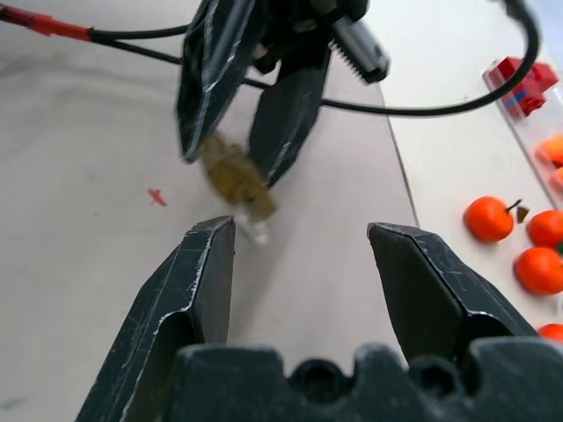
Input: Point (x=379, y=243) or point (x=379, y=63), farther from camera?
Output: point (x=379, y=63)
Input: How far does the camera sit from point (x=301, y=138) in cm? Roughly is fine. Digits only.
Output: 14
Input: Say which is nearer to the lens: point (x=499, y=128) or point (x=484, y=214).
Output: point (x=484, y=214)
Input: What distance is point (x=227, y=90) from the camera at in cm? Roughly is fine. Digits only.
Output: 11
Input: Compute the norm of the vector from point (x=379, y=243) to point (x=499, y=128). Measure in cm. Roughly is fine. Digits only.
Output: 44
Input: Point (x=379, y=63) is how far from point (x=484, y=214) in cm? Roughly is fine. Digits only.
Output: 22
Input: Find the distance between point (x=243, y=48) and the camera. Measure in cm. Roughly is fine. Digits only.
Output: 11
